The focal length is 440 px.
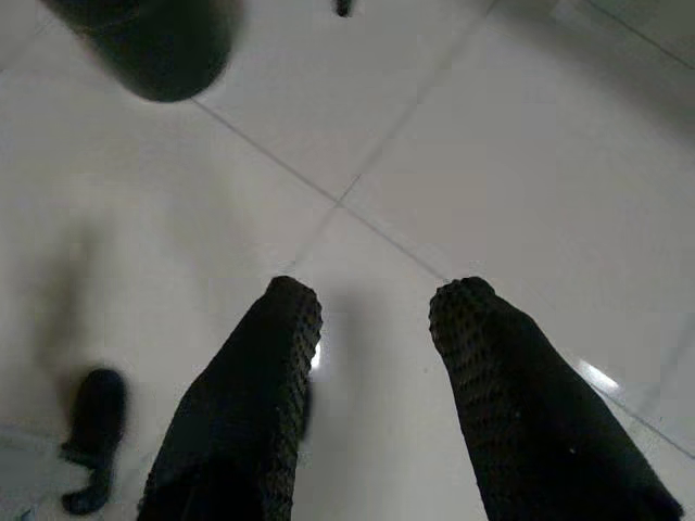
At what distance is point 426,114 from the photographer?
0.680m

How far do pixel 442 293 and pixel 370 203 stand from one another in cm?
54.7

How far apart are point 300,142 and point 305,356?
599 mm

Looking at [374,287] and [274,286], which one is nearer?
[274,286]

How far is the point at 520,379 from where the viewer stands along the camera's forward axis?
0.065m

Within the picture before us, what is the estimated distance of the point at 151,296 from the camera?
596 millimetres

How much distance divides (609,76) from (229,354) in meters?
0.990

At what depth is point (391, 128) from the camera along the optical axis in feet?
2.182

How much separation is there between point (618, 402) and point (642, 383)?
0.052 m

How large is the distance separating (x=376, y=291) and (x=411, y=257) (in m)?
0.071

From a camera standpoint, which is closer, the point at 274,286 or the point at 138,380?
the point at 274,286

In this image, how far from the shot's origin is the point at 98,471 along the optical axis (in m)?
0.508

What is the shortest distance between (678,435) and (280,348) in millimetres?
780

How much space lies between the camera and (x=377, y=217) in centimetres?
63.6

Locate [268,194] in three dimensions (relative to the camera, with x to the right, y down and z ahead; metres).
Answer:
(-0.113, -0.089, 0.631)

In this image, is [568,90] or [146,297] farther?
[568,90]

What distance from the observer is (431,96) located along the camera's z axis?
0.690m

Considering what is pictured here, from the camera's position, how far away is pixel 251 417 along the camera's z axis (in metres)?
0.061

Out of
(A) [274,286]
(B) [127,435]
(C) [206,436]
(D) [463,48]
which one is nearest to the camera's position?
(C) [206,436]

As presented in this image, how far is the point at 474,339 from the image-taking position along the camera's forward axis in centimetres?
7.9

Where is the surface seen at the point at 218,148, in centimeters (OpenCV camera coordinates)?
(-18.8, -15.9, 63.9)

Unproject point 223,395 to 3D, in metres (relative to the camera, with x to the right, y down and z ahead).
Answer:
(-0.018, 0.020, 0.062)

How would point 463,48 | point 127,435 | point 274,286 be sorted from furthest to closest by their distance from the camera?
point 463,48 → point 127,435 → point 274,286
